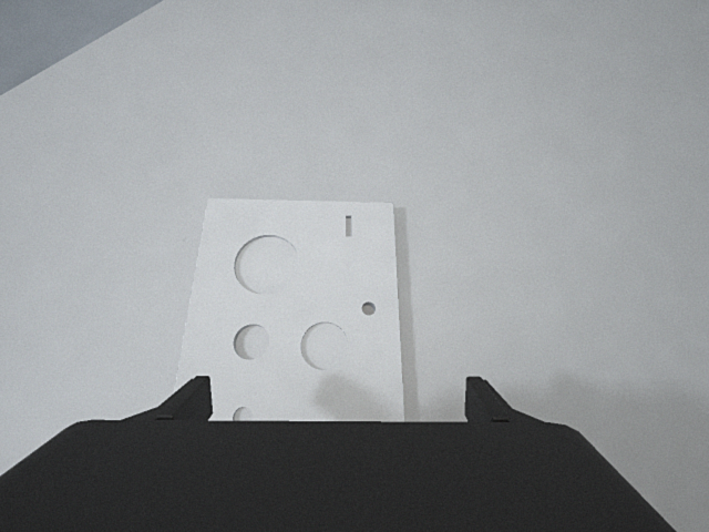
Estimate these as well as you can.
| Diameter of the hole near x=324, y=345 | 2.9 cm |
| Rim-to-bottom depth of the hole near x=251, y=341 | 0.5 cm |
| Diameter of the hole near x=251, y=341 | 2.2 cm |
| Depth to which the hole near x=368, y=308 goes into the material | 0.9 cm |
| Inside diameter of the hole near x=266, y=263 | 4.3 cm |
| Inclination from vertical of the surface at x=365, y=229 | 90° |
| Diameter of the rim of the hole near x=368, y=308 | 0.9 cm |
